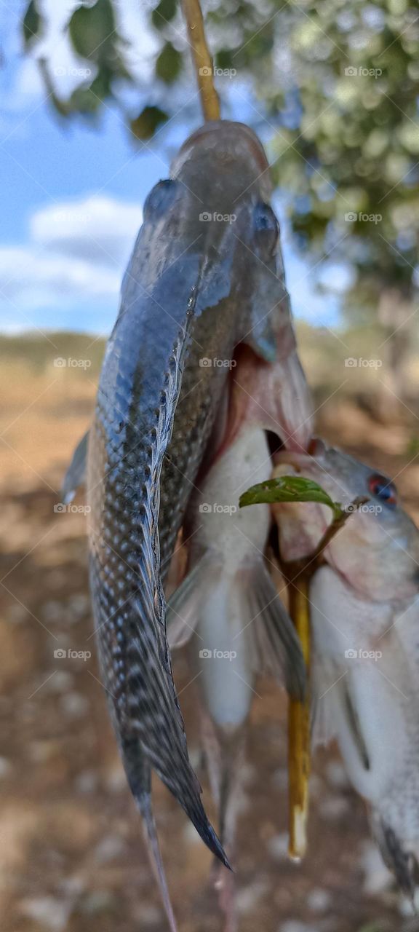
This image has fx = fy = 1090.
the blue-gray fish at pixel (172, 429) real width: 1.6 inches
camera range to the wooden skewer at pixel (302, 708): 10.1 inches
the wooden skewer at pixel (302, 708) grasp width: 0.2 inches
